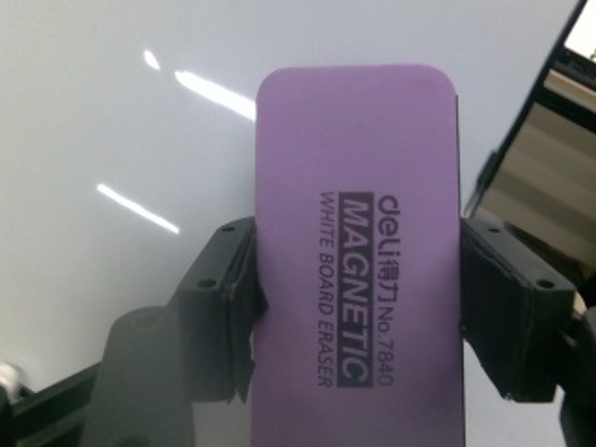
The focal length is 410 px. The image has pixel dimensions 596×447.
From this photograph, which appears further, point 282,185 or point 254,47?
point 254,47

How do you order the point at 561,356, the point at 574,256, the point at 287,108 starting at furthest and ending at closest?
the point at 574,256 > the point at 287,108 > the point at 561,356

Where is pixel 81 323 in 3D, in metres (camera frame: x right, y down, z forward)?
(-0.072, 0.033, 0.138)

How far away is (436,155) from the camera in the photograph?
84 millimetres

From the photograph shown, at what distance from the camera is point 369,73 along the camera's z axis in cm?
8.5

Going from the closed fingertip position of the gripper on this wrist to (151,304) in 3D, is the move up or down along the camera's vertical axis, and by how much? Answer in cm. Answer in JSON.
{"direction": "down", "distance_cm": 2.0}

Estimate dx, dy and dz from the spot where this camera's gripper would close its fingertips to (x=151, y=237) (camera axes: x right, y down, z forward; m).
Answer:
(-0.064, -0.002, 0.027)

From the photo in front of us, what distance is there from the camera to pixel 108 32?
14.9 cm

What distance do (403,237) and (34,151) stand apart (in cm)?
13.3

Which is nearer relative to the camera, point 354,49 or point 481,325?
point 481,325

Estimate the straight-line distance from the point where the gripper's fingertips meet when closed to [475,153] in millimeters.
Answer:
59

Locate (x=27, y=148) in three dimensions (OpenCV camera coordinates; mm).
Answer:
(-95, -27, 146)

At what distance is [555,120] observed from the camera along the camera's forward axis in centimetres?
116.5

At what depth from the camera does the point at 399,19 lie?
5.57 inches

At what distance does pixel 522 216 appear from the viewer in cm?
132.2

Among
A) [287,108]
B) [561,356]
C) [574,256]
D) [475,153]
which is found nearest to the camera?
[561,356]

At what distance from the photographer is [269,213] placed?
3.46 inches

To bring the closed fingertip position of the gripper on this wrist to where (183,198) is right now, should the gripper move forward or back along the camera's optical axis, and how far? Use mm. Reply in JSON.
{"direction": "forward", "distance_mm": 28}

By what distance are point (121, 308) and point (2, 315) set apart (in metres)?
0.041

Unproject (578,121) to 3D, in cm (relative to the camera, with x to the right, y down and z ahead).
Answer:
(62.5, -22.6, 86.3)

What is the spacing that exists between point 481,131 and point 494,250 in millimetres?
72

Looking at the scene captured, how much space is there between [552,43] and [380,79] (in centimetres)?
9.4

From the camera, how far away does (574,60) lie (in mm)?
1311

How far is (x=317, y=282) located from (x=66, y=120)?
0.116 meters

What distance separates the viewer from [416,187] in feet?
0.276

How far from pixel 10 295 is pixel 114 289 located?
1.42 inches

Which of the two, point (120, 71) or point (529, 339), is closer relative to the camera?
point (529, 339)
